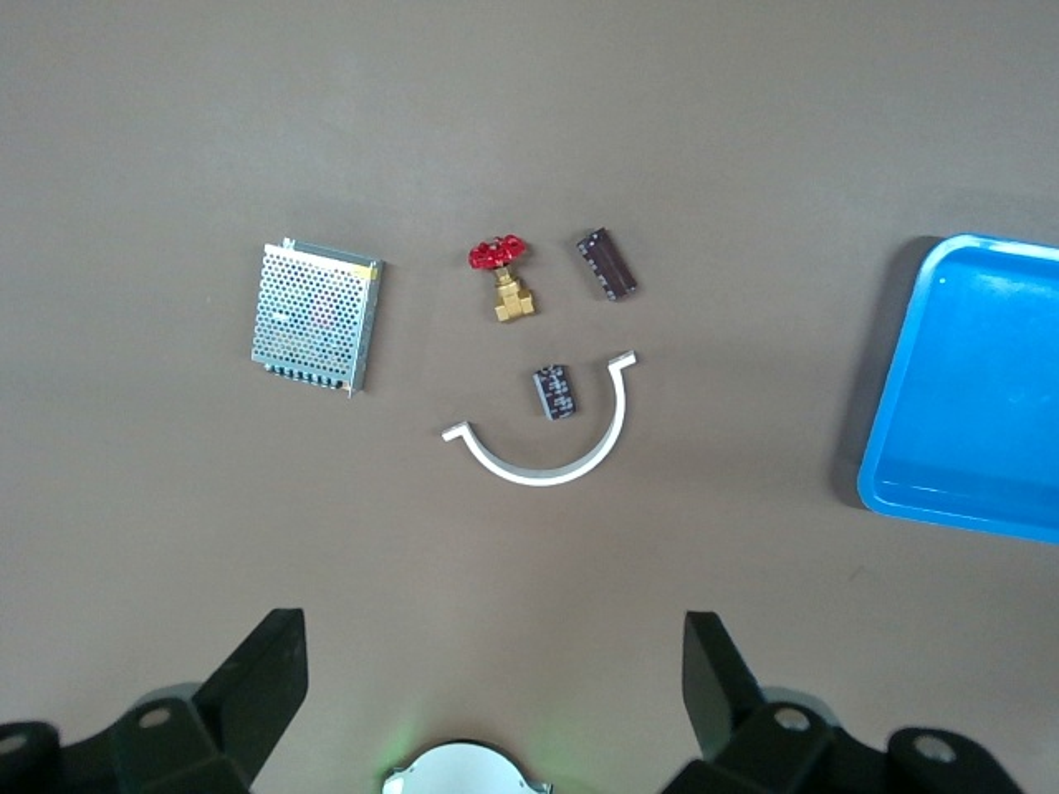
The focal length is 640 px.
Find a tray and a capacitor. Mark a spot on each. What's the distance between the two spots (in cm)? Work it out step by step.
Tray: pixel (968, 389), depth: about 60.5 cm
Capacitor: pixel (558, 392), depth: about 60.5 cm
Difference in the image plane: about 39.1 cm
Depth difference = 60.5 - 60.5 = 0.0 cm
Straight-line distance = sqrt(difference in the image plane^2 + depth difference^2) = sqrt(39.1^2 + 0.0^2) = 39.1 cm
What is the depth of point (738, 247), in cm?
59.0
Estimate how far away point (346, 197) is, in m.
0.60
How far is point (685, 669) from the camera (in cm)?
14.7
